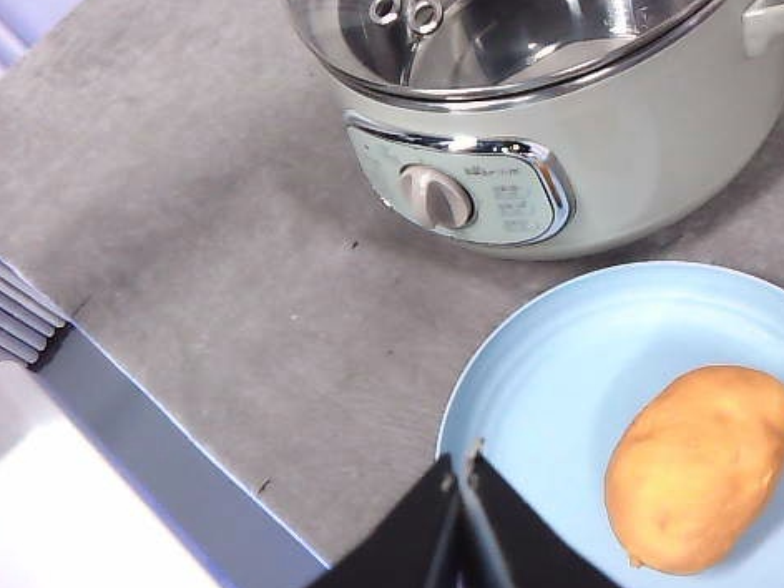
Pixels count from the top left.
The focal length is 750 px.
(1) If this photo were flipped left to right, would the orange-brown oval potato appear to the right or left of the lid?
Solution: Left.
(2) As the camera sees it, on which side, left or right, is the orange-brown oval potato free to be touched without a sideways swipe also catching the lid?
Solution: Right.
(3) Suppose a lens blur is added that grows stronger with distance from the camera. Which of the orange-brown oval potato or the lid would be more blurred?
Solution: The lid.
(4) Relative to the plate at (553,387), is steering to the left a move away from or toward it?
Solution: Away from.
(5) To spot the plate at (553,387) near the beginning of an edge-to-edge sweep of the photo, should the sweep begin at the right or left edge?
Solution: Right.
(6) First claim: the lid is not nearer the camera than the orange-brown oval potato. Second claim: the orange-brown oval potato is not nearer the camera than the lid. Which is mistaken, the second claim or the first claim?
Solution: The second claim.
